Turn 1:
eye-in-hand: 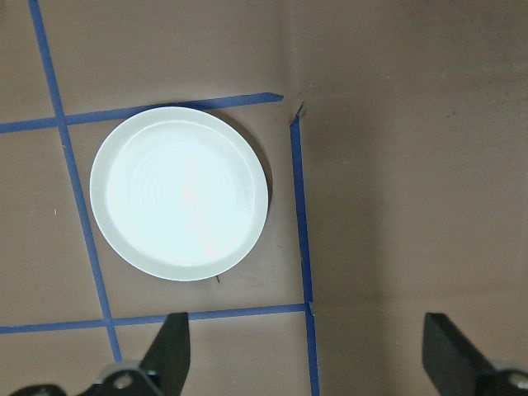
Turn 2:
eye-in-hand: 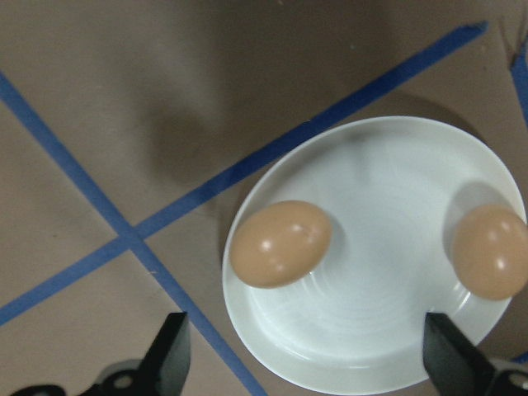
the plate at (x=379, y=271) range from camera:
9.5 inches
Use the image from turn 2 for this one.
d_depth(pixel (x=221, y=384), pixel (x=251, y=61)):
3.0 inches
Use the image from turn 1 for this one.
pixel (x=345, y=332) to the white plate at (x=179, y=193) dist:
9.7 inches
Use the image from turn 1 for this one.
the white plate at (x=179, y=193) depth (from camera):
15.8 inches
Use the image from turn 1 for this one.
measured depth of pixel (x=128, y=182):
15.7 inches
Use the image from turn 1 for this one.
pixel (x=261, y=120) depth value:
15.1 inches
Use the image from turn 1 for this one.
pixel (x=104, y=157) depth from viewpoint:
15.2 inches
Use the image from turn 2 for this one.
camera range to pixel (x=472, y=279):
8.6 inches
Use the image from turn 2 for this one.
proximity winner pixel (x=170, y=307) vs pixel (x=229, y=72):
pixel (x=229, y=72)
